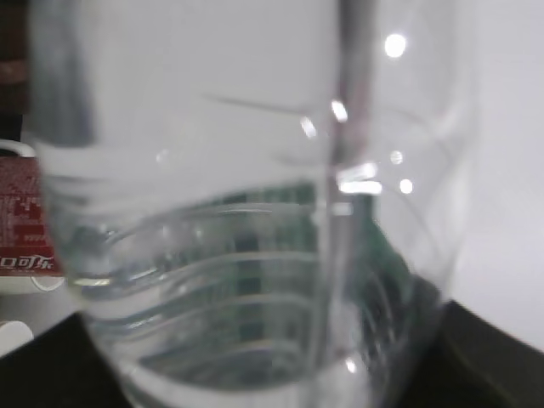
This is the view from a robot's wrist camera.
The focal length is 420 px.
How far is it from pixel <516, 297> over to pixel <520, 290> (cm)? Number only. 0.7
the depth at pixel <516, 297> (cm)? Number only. 35.0
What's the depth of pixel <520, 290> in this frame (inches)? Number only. 13.7
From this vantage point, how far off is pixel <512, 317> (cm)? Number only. 35.2
